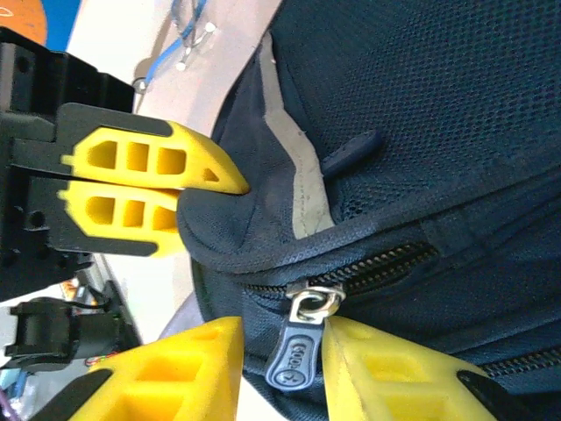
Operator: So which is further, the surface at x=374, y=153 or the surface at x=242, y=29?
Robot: surface at x=242, y=29
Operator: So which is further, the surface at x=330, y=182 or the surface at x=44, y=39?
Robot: surface at x=44, y=39
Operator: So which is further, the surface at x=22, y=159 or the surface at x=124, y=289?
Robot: surface at x=124, y=289
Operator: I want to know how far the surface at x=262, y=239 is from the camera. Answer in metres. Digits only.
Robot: 0.102
